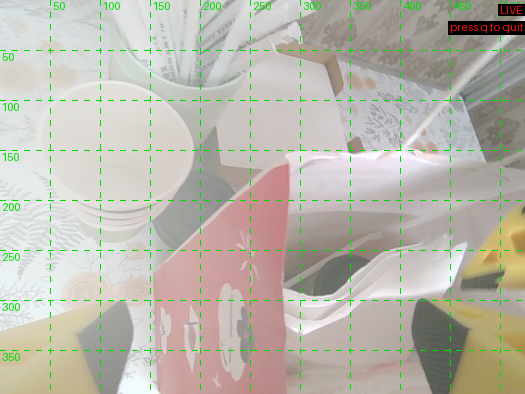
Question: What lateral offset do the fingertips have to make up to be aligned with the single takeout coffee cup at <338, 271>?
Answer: 0.062 m right.

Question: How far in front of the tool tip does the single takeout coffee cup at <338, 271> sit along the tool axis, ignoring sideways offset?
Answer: 0.154 m.

